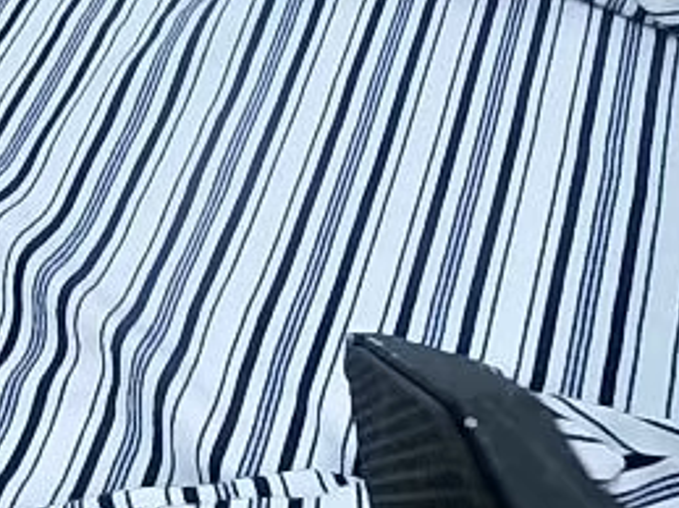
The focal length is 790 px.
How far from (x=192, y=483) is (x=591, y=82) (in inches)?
6.94

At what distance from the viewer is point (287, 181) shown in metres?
0.242

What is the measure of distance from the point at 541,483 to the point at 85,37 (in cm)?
24.6

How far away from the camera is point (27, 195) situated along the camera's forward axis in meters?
0.232

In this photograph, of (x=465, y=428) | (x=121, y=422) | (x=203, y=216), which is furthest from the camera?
(x=203, y=216)

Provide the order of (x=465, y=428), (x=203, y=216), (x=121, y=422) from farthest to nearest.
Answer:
(x=203, y=216) > (x=121, y=422) > (x=465, y=428)

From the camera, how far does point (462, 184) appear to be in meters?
0.246

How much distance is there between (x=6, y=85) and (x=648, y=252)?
20.2 cm

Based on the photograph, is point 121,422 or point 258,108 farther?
point 258,108

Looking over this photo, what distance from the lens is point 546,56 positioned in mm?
275

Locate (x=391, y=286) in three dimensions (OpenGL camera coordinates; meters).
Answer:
(0.014, -0.009, -0.225)

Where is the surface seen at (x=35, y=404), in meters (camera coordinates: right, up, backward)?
(-0.079, -0.040, -0.196)

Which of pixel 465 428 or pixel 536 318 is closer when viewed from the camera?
pixel 465 428

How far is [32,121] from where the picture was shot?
24.7cm

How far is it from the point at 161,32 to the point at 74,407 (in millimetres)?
138

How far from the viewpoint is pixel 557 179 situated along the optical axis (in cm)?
24.9

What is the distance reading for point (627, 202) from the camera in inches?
9.69

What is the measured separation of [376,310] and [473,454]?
151mm

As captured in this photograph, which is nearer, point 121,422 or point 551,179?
point 121,422

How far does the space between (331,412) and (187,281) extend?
5.5 centimetres

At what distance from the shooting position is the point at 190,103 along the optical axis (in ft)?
0.839

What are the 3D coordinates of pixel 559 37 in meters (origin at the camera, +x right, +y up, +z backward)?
(0.069, 0.069, -0.280)

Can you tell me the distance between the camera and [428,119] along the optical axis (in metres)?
0.259
